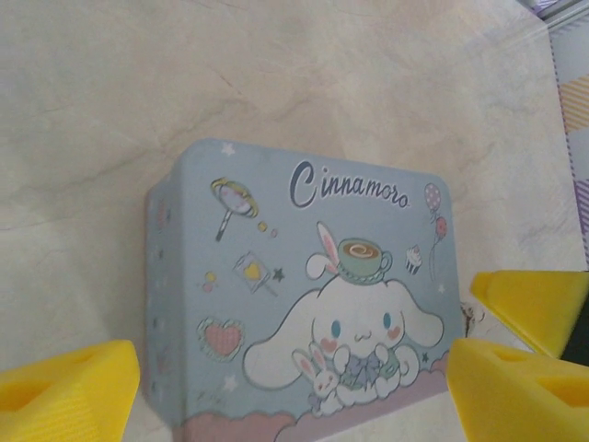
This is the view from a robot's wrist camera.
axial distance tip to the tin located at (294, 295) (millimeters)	60
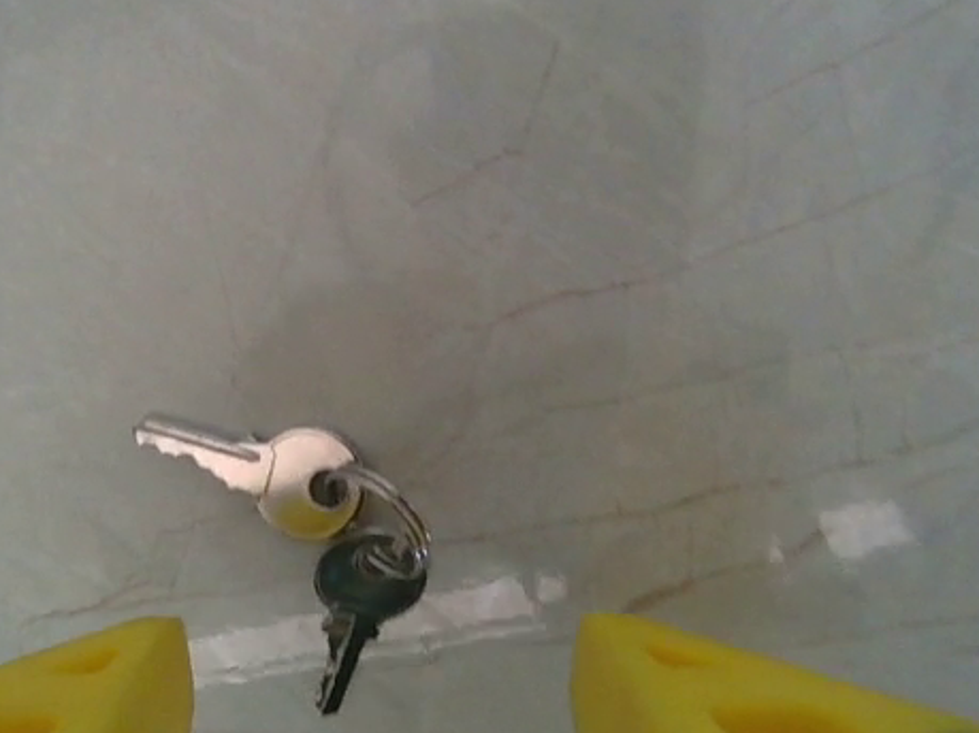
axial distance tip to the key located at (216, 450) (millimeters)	20
